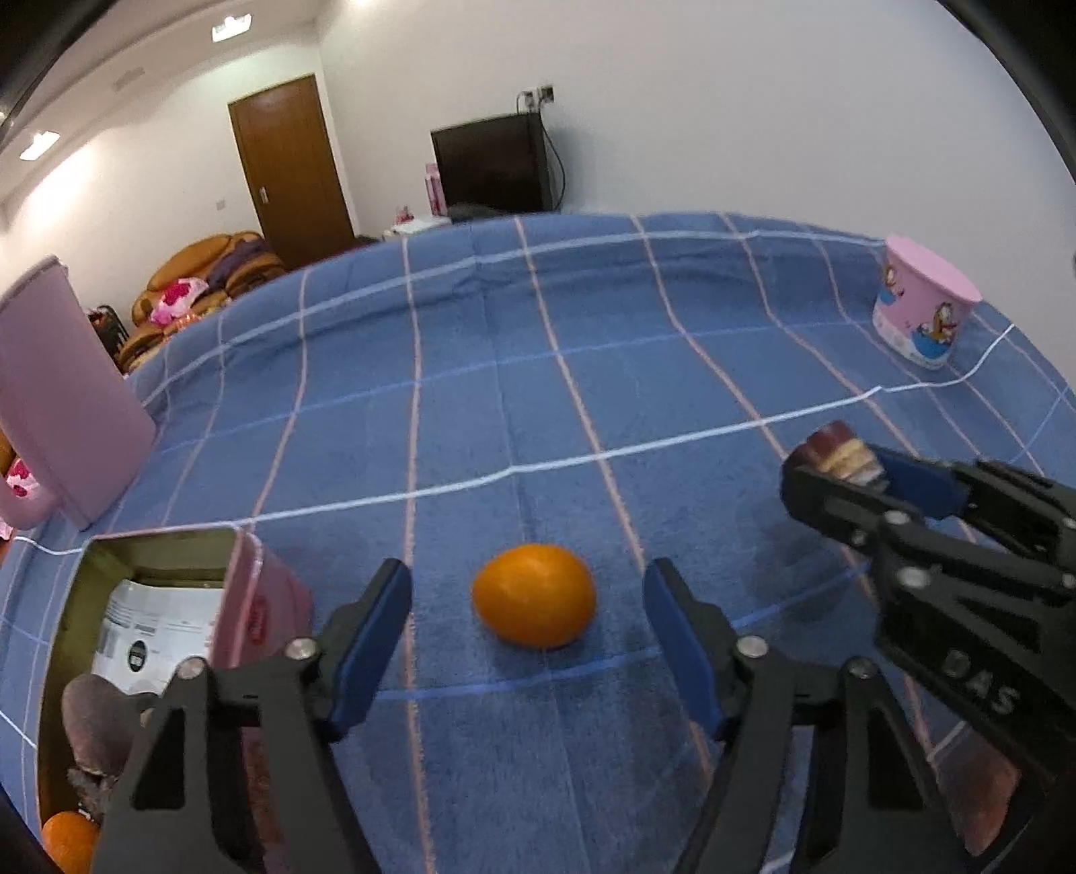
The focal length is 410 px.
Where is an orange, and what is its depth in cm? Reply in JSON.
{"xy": [535, 596], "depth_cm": 11.8}
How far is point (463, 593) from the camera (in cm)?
14.7
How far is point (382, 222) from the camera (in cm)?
298.4
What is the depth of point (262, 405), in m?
0.25
